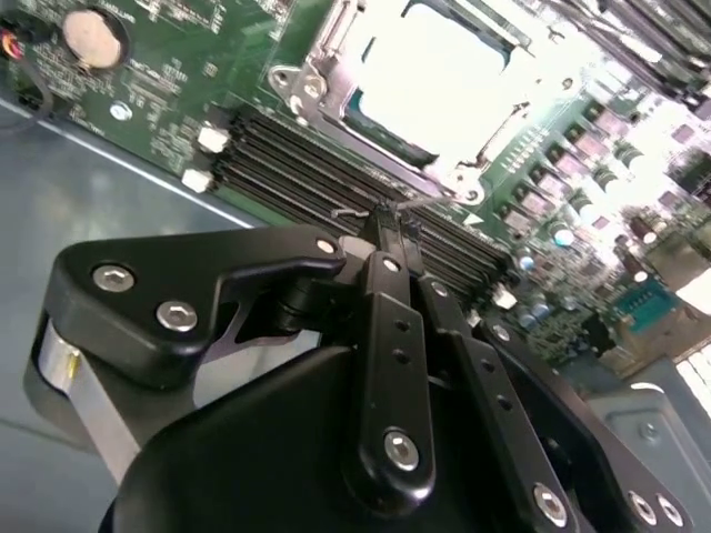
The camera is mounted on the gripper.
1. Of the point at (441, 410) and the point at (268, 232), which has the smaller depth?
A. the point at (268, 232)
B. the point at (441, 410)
B.
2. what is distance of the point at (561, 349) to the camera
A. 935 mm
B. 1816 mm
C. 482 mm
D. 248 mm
D.
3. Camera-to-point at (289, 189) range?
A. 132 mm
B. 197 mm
B.
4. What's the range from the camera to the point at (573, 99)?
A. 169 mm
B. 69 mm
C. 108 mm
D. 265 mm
A.
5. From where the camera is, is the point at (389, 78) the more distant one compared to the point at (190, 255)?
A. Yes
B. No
A.
